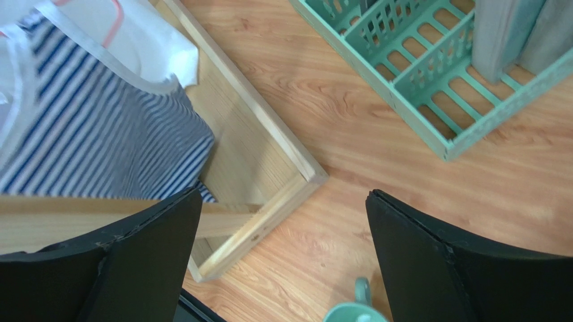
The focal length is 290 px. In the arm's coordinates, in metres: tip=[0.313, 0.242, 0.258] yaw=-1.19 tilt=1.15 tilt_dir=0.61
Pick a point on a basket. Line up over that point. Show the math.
Basket: at (403, 44)
Going straight down, the gripper lands at: (371, 209)
Gap right in the picture ≈ 0.056 m
Gap up in the picture ≈ 0.209 m
Picture right, in the arm's axes = (cos(yaw), sin(yaw)) = (cos(-1.19), sin(-1.19)) = (0.372, -0.928)
Picture up, in the arm's axes = (-sin(yaw), cos(yaw)) = (0.928, 0.372)
Move = gap right × picture right + gap up × picture up = 0.056 × (0.372, -0.928) + 0.209 × (0.928, 0.372) = (0.215, 0.026) m
Target = tip + move = (0.313, 0.242) + (0.215, 0.026) = (0.528, 0.268) m
Length of the move = √(0.215² + 0.026²) = 0.217 m
Lined up before moving (within 0.02 m)? 0.217 ≥ 0.02, so no
